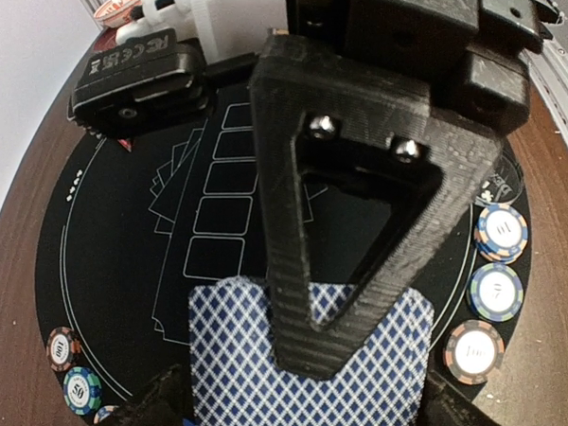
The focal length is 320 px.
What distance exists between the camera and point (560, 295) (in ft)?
0.53

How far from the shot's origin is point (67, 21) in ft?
1.57

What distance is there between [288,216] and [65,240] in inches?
12.00

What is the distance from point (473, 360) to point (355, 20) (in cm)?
18.7

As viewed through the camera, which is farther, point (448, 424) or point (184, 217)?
point (184, 217)

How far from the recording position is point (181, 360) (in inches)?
7.90

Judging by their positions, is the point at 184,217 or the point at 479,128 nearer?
the point at 479,128

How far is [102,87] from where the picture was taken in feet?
0.29

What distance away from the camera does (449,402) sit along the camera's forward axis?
6.5cm

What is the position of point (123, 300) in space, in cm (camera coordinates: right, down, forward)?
(-13.2, 7.0, 23.2)

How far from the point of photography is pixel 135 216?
0.27 m

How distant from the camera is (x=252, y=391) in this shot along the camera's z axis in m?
0.08

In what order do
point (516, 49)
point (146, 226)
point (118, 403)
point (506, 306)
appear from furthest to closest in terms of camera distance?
point (146, 226) → point (118, 403) → point (506, 306) → point (516, 49)

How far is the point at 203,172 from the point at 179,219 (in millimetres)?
47

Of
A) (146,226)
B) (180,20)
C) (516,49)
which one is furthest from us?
(146,226)

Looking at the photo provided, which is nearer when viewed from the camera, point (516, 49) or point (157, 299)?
point (516, 49)

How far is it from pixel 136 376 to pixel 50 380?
11.2 centimetres

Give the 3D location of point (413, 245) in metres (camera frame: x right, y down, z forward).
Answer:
(0.031, 0.008, 0.072)

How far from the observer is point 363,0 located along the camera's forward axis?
0.05m

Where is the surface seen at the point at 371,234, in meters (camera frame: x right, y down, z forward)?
(0.061, 0.015, 0.215)

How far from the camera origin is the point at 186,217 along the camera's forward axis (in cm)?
25.5

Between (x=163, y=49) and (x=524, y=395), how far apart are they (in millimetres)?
264

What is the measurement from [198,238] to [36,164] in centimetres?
33.1
